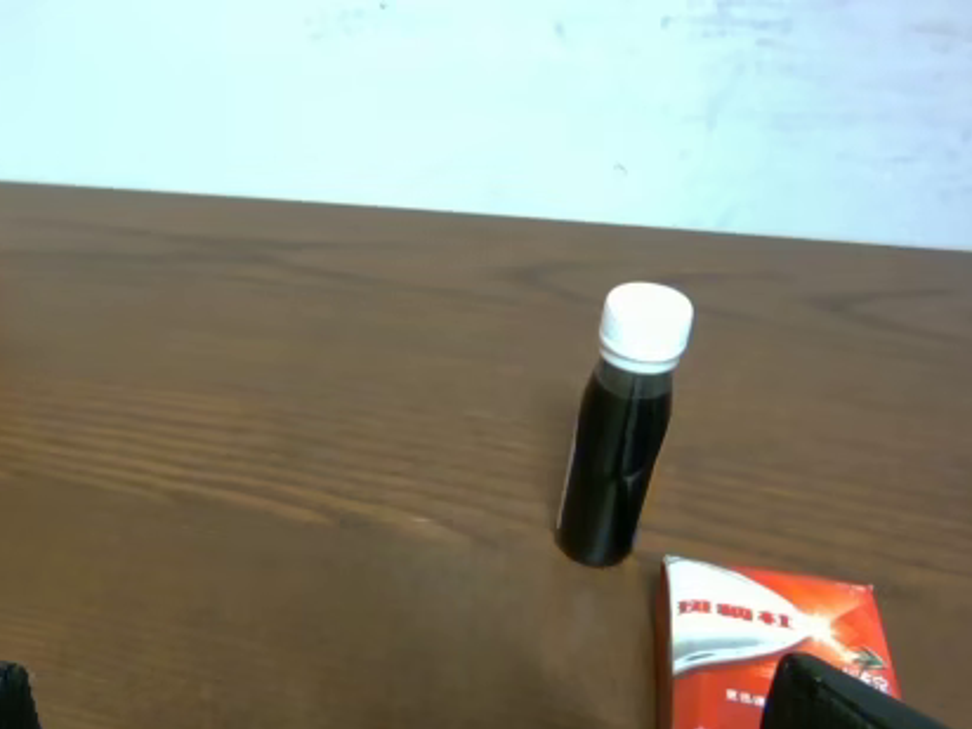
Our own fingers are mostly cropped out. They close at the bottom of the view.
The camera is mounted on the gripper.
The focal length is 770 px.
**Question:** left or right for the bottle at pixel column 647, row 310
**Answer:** right

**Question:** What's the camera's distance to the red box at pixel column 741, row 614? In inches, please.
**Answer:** about 10.1 inches

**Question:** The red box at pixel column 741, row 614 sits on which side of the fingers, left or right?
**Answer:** right

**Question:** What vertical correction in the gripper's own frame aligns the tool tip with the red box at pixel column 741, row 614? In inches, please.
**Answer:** 3.9 inches down

